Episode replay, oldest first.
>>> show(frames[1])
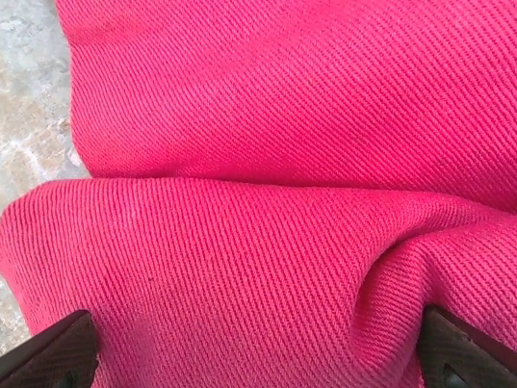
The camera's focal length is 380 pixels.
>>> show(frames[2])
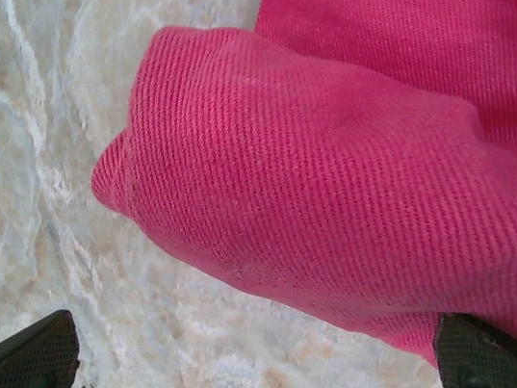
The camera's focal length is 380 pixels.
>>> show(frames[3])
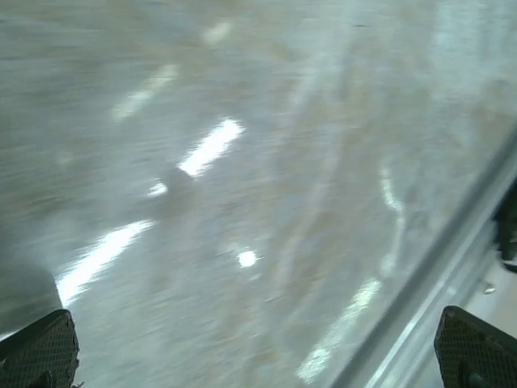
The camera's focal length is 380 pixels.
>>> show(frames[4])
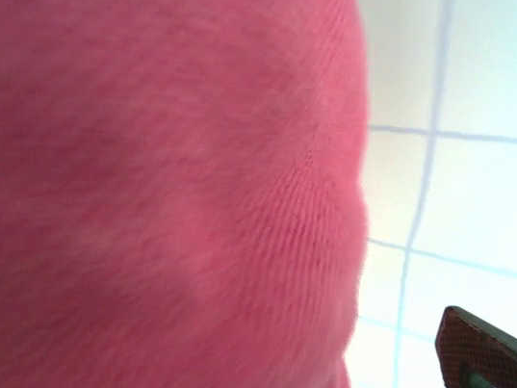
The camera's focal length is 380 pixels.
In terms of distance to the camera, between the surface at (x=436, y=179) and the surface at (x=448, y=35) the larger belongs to the surface at (x=436, y=179).
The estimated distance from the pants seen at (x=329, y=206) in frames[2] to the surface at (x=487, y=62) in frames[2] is 0.086 m.
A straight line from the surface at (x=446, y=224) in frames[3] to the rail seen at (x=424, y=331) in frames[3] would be 0.074 m long.
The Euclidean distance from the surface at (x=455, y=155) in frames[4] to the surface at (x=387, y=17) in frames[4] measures 0.077 m.
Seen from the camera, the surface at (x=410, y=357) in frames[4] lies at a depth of 0.277 m.
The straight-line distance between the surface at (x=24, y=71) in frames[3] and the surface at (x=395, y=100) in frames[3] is 0.143 m.
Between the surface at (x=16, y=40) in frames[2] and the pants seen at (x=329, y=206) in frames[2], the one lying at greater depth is the surface at (x=16, y=40) in frames[2].
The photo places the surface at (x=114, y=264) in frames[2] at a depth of 0.203 m.
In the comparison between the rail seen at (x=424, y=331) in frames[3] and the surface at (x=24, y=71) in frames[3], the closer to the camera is the surface at (x=24, y=71) in frames[3].
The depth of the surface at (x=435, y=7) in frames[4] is 0.169 m.
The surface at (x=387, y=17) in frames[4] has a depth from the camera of 0.181 m.
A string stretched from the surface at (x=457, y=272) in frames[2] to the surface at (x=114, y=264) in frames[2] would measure 0.177 m.
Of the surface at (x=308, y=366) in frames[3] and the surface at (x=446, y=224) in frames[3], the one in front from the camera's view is the surface at (x=308, y=366) in frames[3].
